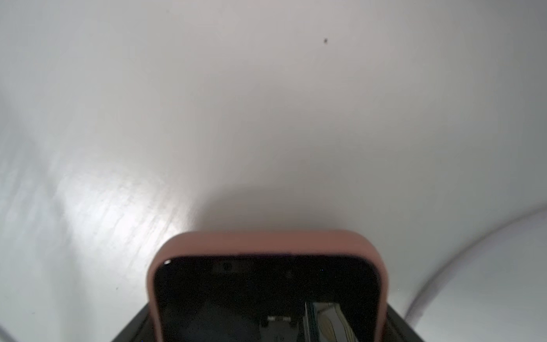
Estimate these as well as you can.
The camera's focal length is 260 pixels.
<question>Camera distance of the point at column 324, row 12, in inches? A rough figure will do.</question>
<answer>3 in</answer>
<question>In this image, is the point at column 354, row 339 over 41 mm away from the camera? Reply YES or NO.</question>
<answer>YES</answer>
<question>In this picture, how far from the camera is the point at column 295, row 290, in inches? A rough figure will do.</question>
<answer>3 in</answer>
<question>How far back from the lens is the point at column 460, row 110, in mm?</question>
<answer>92 mm</answer>
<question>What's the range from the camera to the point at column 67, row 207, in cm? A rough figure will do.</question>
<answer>10 cm</answer>
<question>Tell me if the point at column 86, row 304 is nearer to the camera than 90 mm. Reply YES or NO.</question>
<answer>NO</answer>
